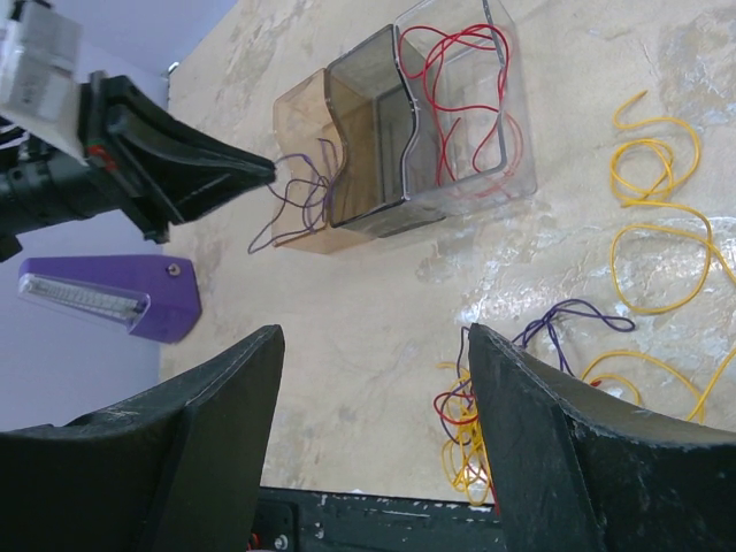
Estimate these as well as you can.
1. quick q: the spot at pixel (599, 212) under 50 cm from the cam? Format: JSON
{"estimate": true}
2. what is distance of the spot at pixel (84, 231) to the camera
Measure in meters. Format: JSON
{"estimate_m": 0.724}
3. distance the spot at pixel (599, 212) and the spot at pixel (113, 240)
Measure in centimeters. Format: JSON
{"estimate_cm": 74.4}
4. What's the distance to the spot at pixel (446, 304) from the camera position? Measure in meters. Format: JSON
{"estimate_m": 0.376}
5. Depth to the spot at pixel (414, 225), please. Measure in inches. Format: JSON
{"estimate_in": 15.8}
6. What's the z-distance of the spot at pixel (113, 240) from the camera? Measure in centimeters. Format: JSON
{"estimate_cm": 75.3}
